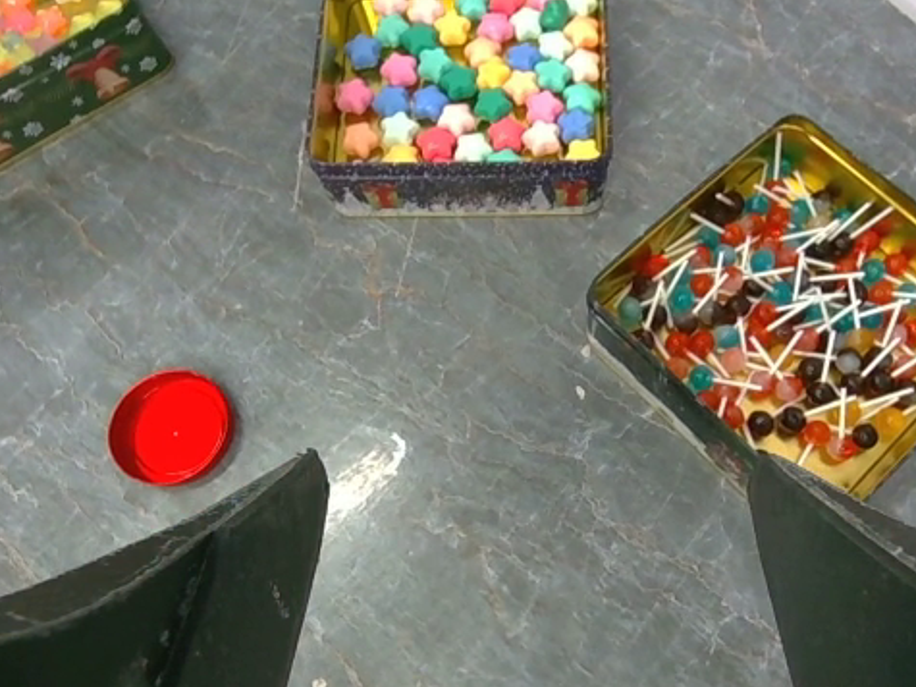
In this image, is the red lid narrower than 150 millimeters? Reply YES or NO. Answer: YES
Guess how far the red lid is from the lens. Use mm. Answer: Roughly 418 millimeters.
